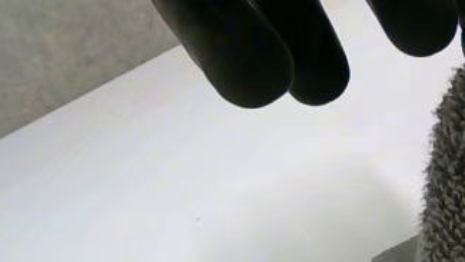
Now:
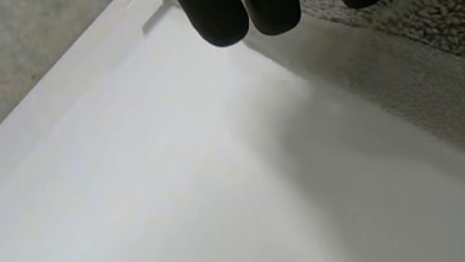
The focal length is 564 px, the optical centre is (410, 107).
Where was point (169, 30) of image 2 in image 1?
[156, 131]
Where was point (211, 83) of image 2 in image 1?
[161, 195]
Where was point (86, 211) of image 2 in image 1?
[46, 250]
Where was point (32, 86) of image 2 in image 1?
[43, 114]
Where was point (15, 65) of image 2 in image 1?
[37, 95]
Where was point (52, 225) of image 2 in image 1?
[19, 250]
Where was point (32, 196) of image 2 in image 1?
[11, 219]
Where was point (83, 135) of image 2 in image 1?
[66, 186]
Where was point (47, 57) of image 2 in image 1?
[64, 97]
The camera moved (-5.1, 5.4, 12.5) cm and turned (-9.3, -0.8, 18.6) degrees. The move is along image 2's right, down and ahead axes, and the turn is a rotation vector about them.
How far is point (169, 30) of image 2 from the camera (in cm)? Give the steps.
Match in image 1: (156, 131)
Lens distortion: small
With the camera's turn undone = (156, 131) rotated by (9.3, 0.8, -18.6) degrees = (173, 119)
Shift in y = 119 - 30 = 89 px
Pixels from centre = 119 - 107 = 12 px
Depth = (focal length × move down - pixels from centre × move ahead) / shift = (564 × 5.4 - 12 × 12.5) / 89 = (3045.6 - 150) / 89 = 2895.6 / 89 = 32.5 cm
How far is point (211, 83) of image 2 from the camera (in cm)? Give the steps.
Match in image 1: (161, 195)
Lens distortion: small
With the camera's turn undone = (161, 195) rotated by (9.3, 0.8, -18.6) degrees = (201, 175)
Shift in y = 175 - 83 = 92 px
Pixels from centre = 175 - 107 = 68 px
Depth = (focal length × move down - pixels from centre × move ahead) / shift = (564 × 5.4 - 68 × 12.5) / 92 = (3045.6 - 850) / 92 = 2195.6 / 92 = 23.9 cm
